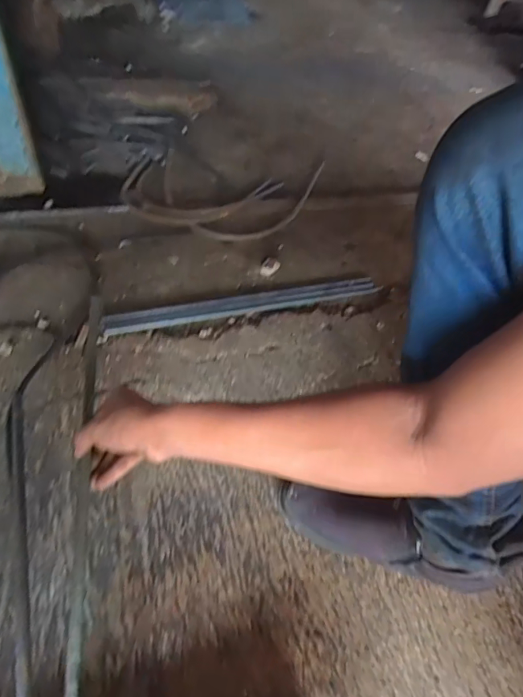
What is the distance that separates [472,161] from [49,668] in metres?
0.580

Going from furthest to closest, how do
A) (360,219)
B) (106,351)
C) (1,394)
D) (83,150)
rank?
(83,150)
(360,219)
(106,351)
(1,394)

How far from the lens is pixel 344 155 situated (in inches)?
54.26

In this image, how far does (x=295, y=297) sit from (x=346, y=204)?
38.5cm

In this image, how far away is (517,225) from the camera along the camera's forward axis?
0.258 meters

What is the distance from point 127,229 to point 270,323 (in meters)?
0.390

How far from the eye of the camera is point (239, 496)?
1.935ft

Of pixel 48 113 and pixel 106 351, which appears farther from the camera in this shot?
pixel 48 113

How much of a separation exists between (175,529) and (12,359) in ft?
1.228

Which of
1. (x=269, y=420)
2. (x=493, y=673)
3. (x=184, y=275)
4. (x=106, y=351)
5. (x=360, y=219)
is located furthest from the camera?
(x=360, y=219)

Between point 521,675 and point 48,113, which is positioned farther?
point 48,113

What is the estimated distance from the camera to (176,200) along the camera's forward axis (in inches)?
40.73

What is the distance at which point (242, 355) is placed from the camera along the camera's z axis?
2.427 ft

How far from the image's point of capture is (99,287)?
0.824 meters

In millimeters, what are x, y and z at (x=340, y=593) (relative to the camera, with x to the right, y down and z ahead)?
(92, 284, 530)

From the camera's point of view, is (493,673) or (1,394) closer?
(493,673)

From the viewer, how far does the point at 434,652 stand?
0.499 metres

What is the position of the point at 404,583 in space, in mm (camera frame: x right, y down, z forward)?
(169, 277, 538)

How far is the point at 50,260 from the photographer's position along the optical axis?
0.898m

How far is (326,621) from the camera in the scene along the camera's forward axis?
0.509 meters

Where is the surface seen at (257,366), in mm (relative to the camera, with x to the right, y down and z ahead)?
(-7, 29, 732)

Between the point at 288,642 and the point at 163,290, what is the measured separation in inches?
23.16

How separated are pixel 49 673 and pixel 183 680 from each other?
0.439 feet
